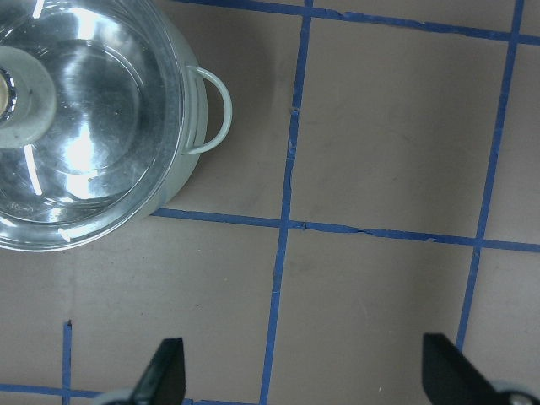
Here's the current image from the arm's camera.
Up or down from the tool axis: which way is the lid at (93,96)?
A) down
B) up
B)

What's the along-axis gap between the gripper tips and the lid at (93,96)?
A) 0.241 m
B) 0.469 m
A)

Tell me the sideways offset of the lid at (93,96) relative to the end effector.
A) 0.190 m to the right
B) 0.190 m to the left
B)

